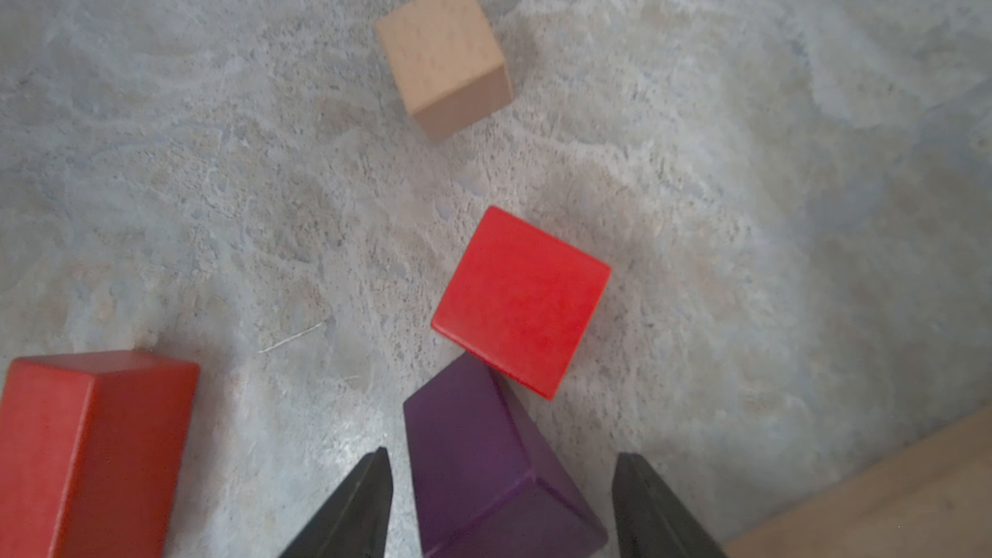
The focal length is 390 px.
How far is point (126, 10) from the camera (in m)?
0.15
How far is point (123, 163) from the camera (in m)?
0.14
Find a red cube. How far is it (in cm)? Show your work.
Location: (518, 303)
Endpoints: (455, 269), (582, 333)
Size in pixels = sqrt((582 - 455)**2 + (333 - 269)**2) = 142 px
True size ~ 3.1 cm
Depth = focal length * true size / size in pixels = 390 * 3.1 / 142 = 8.5 cm
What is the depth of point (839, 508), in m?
0.09
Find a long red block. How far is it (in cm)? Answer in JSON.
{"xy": [90, 426], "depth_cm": 9.7}
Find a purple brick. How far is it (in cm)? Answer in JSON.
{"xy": [507, 518], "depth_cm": 7.9}
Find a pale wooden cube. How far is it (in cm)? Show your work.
Location: (442, 49)
Endpoints: (396, 83), (494, 37)
Size in pixels = sqrt((494 - 396)**2 + (83 - 37)**2) = 108 px
True size ~ 3.0 cm
Depth = focal length * true size / size in pixels = 390 * 3.0 / 108 = 10.8 cm
